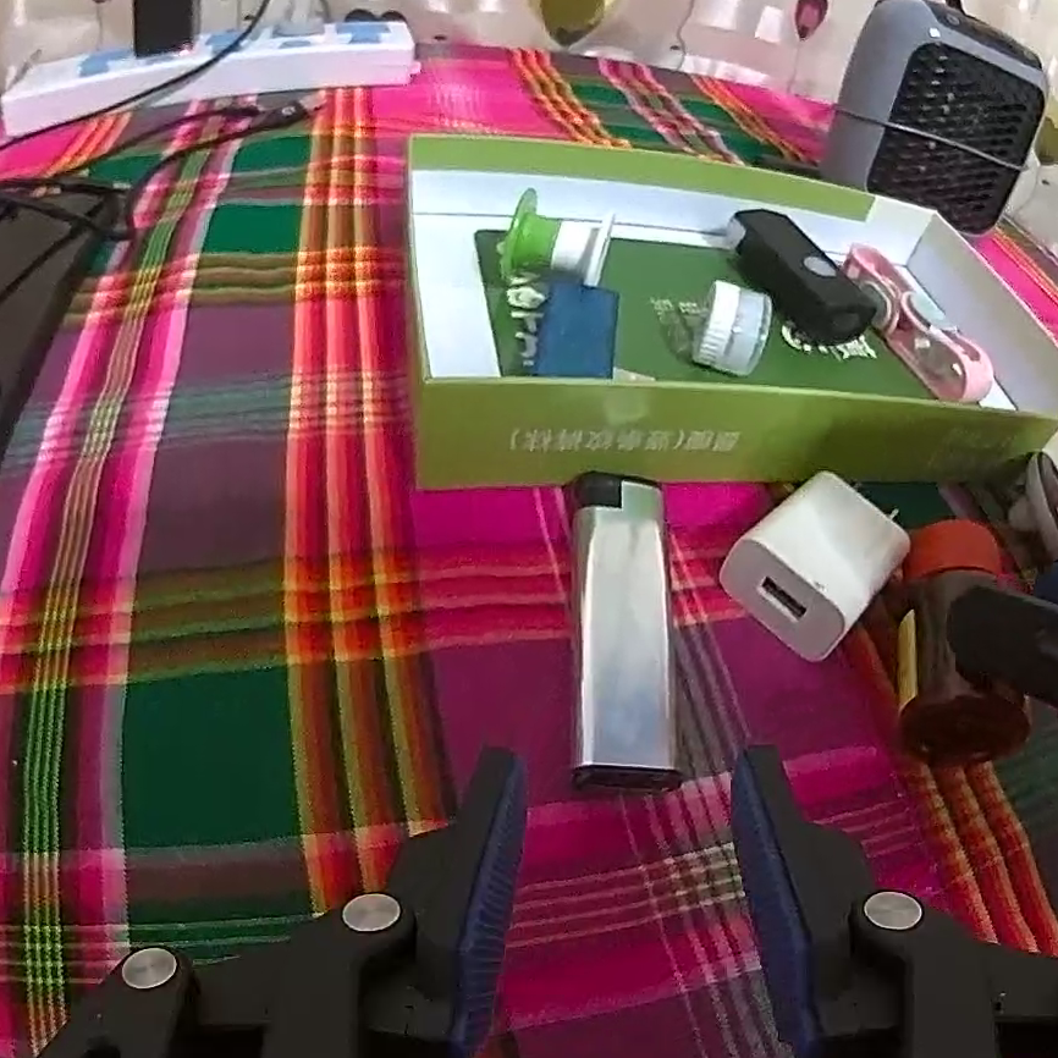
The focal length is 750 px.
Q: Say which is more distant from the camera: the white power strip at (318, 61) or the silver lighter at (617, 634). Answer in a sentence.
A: Of the two, the white power strip at (318, 61) and the silver lighter at (617, 634), the farther is the white power strip.
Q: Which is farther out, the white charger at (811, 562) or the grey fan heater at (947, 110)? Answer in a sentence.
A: Between the white charger at (811, 562) and the grey fan heater at (947, 110), the one lying at greater depth is the grey fan heater.
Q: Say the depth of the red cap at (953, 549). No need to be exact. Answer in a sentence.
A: Looking through the camera, the red cap at (953, 549) is about 7 inches away.
